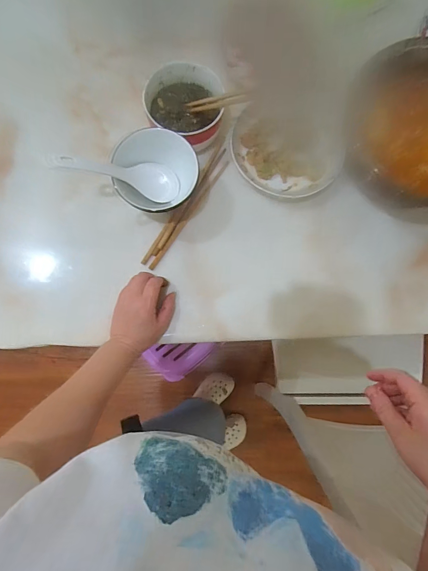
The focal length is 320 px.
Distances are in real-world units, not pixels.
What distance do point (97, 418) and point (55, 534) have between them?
0.772 feet

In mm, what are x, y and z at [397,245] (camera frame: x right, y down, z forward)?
(336, -74, 586)

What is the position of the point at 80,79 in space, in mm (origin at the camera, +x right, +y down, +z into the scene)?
(-258, -398, 619)

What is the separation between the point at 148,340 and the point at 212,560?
0.32m

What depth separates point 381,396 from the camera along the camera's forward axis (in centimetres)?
36.4

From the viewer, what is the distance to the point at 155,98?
0.56 metres

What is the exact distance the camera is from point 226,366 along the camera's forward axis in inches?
52.06

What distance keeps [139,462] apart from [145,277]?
11.96 inches

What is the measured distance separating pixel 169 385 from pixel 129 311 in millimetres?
870

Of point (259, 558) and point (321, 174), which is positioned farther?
point (321, 174)

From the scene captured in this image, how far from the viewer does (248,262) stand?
55.7 centimetres

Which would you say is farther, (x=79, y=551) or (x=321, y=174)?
(x=321, y=174)

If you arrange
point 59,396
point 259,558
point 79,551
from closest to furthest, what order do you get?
point 79,551 → point 259,558 → point 59,396

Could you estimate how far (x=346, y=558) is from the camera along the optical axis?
234 mm

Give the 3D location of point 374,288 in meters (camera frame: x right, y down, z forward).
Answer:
(0.283, 0.005, 0.563)

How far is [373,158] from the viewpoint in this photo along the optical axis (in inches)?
21.75

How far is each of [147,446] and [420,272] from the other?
56.1cm

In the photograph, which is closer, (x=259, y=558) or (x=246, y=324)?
(x=259, y=558)

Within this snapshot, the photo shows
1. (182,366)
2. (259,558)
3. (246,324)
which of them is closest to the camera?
(259,558)

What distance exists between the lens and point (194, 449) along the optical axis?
26.9 centimetres

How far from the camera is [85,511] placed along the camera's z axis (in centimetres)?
18.7

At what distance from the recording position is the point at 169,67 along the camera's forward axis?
553 mm

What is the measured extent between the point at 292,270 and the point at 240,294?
0.10m
